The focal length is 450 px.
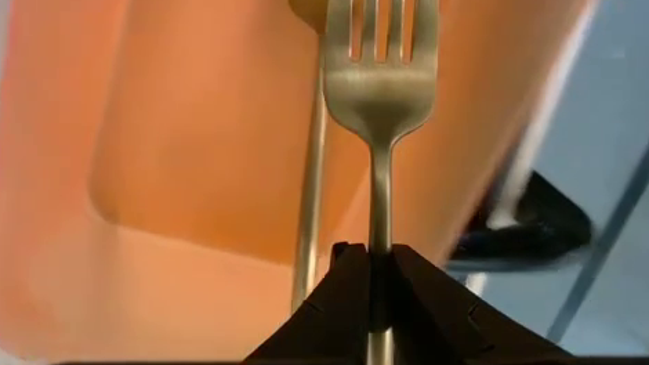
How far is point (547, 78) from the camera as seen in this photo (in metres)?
0.187

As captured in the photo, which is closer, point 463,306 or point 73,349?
point 463,306

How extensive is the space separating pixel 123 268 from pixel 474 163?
6.24 inches

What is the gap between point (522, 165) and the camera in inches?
7.55

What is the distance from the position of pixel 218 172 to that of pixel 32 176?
0.071 meters

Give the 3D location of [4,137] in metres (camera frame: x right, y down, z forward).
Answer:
(-0.119, -0.017, 0.171)

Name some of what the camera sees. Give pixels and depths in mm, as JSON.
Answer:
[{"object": "gold fork", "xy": [377, 72], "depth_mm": 101}]

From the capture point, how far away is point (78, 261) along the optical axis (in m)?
0.193

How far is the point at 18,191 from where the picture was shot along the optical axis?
0.590 ft

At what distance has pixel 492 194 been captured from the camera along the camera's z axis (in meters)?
0.188

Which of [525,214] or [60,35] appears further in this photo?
[525,214]

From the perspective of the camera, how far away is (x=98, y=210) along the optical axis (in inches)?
7.36

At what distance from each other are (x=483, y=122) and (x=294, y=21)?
8.8cm

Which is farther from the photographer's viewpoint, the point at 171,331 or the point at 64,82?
the point at 171,331

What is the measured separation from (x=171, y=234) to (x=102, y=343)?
0.063m

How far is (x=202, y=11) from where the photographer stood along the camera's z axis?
0.537ft

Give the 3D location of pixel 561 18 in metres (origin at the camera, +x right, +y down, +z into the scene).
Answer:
(0.097, -0.067, 0.180)

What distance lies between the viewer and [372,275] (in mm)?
93
